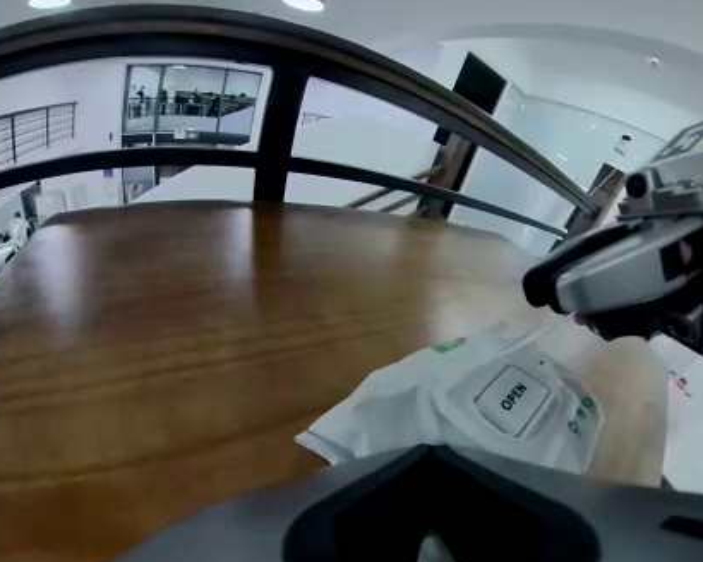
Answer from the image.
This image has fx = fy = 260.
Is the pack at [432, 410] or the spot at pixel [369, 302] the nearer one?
The pack at [432, 410], by the look of it.
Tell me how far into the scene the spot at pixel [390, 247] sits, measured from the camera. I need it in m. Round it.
It's 0.38 metres away.
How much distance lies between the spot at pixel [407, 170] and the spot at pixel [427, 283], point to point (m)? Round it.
Close to 2.24 metres.
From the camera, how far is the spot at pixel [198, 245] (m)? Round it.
The spot at pixel [198, 245] sits about 0.28 metres away.
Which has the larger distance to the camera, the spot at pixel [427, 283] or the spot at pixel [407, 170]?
That would be the spot at pixel [407, 170].
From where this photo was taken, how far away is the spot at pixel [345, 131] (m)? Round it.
It's roughly 1.90 metres from the lens.
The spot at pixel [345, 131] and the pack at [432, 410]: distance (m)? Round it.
Close to 2.15 metres.
